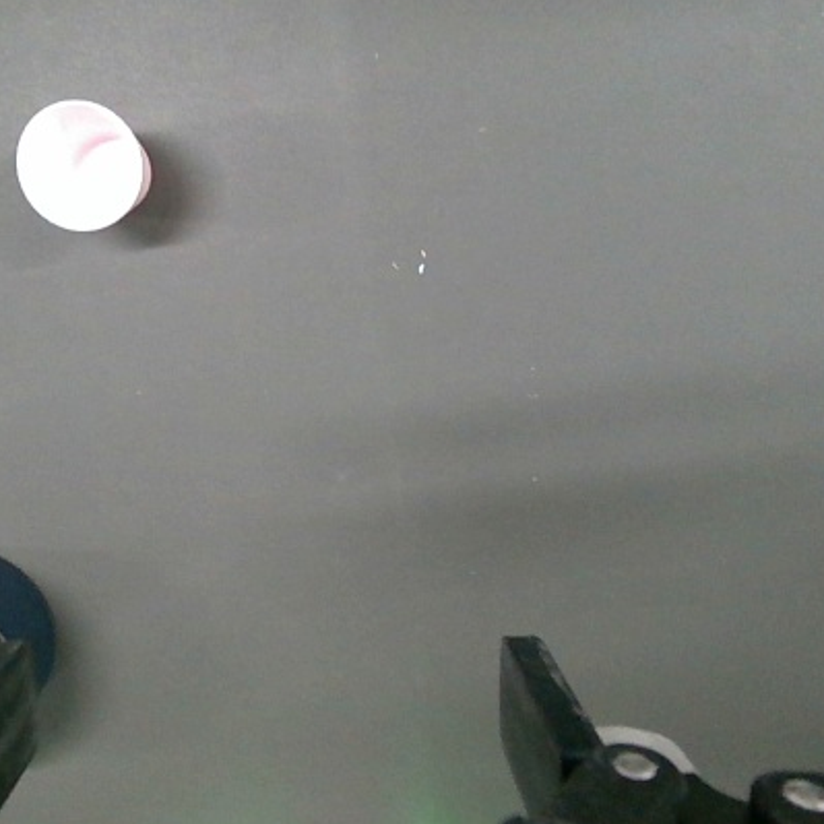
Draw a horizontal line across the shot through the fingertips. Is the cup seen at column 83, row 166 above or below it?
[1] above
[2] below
1

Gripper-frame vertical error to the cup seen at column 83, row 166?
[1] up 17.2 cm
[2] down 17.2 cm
1

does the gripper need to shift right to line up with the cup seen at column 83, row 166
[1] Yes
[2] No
2

